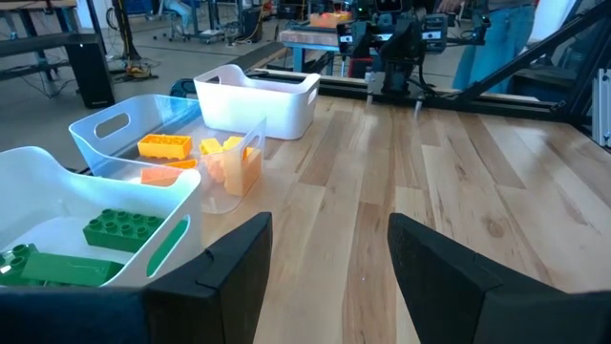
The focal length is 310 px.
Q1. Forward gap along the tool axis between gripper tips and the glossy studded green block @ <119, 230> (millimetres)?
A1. 153

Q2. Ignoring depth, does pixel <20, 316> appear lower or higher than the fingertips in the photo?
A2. lower

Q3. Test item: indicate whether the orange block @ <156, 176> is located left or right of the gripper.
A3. left

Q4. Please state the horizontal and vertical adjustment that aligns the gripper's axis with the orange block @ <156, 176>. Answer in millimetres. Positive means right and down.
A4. (-174, 60)

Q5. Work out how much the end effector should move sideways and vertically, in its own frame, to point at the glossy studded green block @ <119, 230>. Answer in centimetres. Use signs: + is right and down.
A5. (-18.5, 9.1)

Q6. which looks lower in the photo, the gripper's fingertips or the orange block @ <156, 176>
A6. the gripper's fingertips

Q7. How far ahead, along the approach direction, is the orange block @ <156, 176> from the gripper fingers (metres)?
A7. 0.214

